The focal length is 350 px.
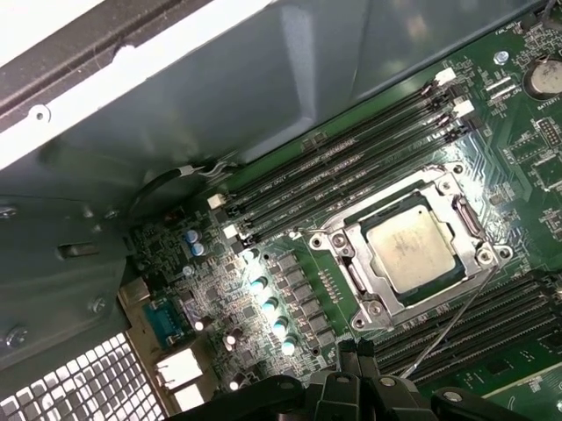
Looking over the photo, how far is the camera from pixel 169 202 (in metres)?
0.21

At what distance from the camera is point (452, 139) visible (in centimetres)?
20.3

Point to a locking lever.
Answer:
[450, 323]

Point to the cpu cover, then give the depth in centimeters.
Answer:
[347, 239], 20.9 centimeters

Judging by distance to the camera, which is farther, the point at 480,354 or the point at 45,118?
the point at 480,354

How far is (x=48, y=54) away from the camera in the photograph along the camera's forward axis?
7.2 centimetres

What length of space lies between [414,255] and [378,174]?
5.2 cm

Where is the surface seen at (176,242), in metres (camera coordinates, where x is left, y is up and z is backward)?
(0.067, -0.017, -0.227)

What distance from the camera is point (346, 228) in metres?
0.21

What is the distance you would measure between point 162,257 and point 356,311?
12.9cm

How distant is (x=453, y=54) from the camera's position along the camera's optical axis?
20.5 centimetres

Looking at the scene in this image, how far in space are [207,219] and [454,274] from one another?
0.502ft

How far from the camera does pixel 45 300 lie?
0.13m

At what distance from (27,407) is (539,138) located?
0.28 m

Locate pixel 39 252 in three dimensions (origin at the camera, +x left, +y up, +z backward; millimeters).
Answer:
(90, -13, -129)

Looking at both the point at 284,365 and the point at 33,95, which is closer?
the point at 33,95

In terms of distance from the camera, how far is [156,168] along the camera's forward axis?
6.49 inches

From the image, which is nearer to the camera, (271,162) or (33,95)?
(33,95)

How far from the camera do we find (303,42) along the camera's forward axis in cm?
11.6
